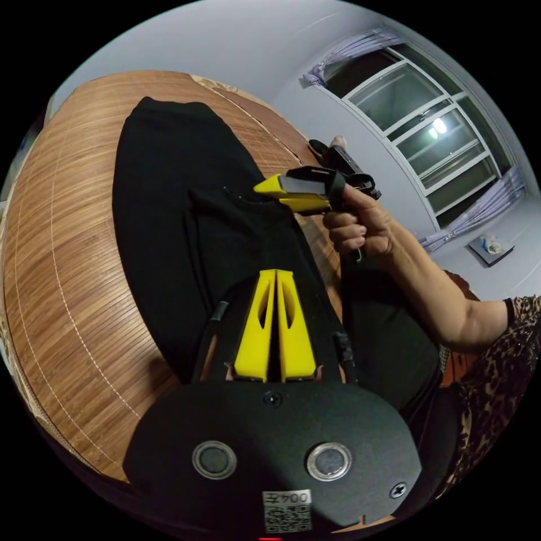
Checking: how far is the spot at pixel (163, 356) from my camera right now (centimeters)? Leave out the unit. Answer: 12.5
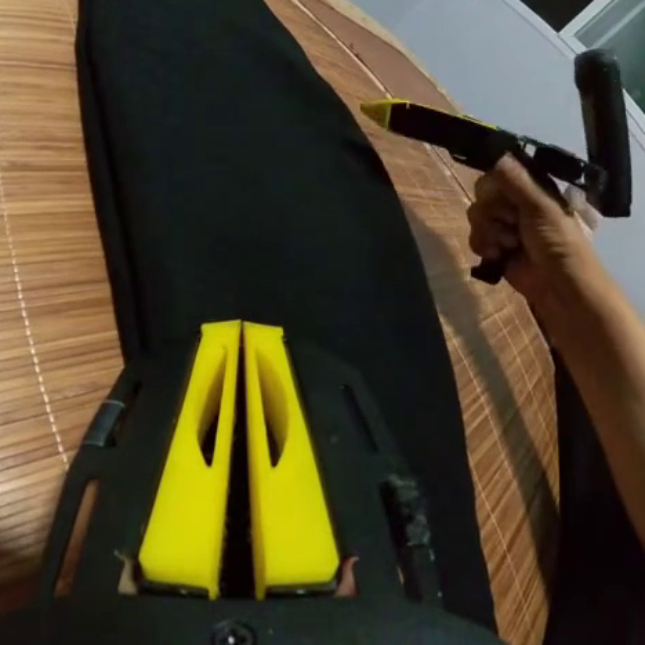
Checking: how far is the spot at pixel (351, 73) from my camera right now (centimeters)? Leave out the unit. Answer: 67.4
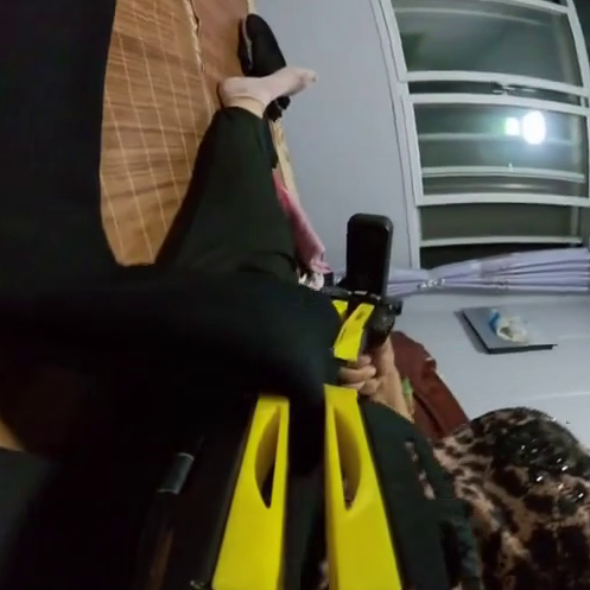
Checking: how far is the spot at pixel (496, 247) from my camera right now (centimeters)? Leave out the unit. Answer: 275.6
